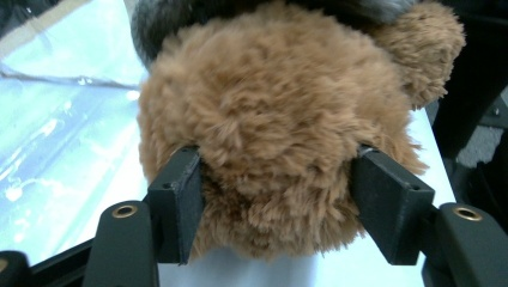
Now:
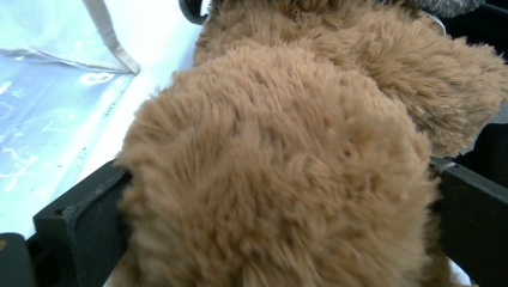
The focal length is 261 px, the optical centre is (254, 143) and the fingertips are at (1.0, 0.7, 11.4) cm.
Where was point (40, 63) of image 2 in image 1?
[94, 86]
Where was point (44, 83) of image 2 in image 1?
[97, 99]
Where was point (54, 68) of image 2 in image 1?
[104, 89]
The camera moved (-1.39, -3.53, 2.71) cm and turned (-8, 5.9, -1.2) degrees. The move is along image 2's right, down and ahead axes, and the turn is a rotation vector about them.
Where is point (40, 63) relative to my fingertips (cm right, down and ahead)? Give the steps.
Match in image 1: (94, 86)
Lens distortion: small
Corrected for the turn = (94, 86) rotated by (8, -5.9, 1.2) degrees = (48, 36)
Shift in y = 36 - 63 = -27 px
Pixels from centre = 36 - 143 = -107 px
Depth = (focal length * move down - pixels from centre * move ahead) / shift = (261 * (-3.53) - (-107) * 2.71) / (-27) = (-921.33 - (-289.97)) / (-27) = -631.36 / (-27) = 23.4 cm
Right of the camera ~ -19.4 cm
Down from the camera ~ -7.3 cm
Offset = (right, down, depth) - fingertips = (-19.4, -7.3, 23.4) - (1.0, 0.7, 11.4) = (-20.4, -8.0, 12.0) cm
Would the fingertips close on that exact spot? no
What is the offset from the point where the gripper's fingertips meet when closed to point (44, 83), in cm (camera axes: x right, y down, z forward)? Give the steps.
Match in image 1: (97, 99)
Lens distortion: small
Corrected for the turn = (97, 99) rotated by (8, -5.9, 1.2) degrees = (52, 52)
Shift in y = 52 - 83 = -31 px
Pixels from centre = 52 - 143 = -91 px
Depth = (focal length * move down - pixels from centre * move ahead) / shift = (261 * (-3.53) - (-91) * 2.71) / (-31) = (-921.33 - (-246.61)) / (-31) = -674.72 / (-31) = 21.8 cm
Right of the camera ~ -17.7 cm
Down from the camera ~ -5.1 cm
Offset = (right, down, depth) - fingertips = (-17.7, -5.1, 21.8) - (1.0, 0.7, 11.4) = (-18.7, -5.8, 10.4) cm
Would the fingertips close on that exact spot? no
